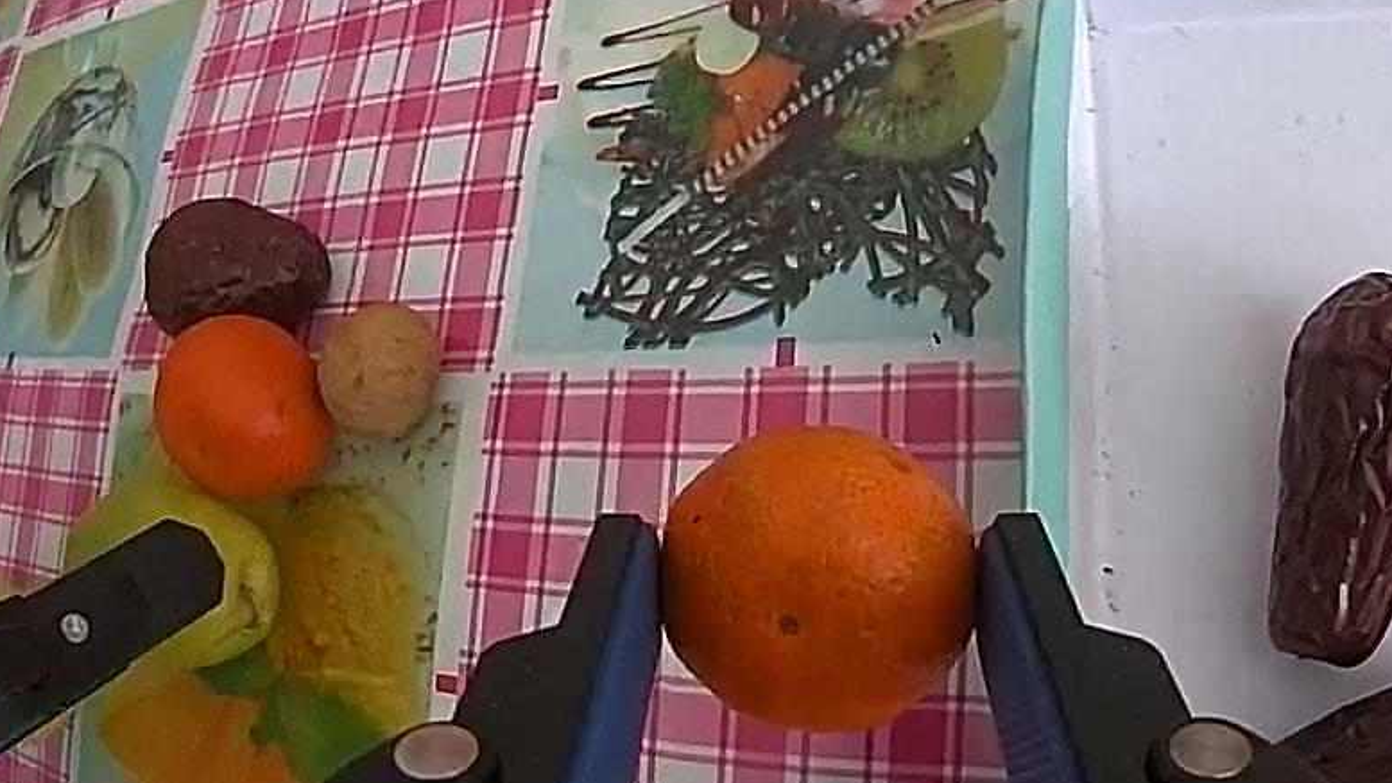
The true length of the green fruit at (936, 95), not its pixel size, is 4 centimetres.
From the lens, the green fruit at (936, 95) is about 20 centimetres away.
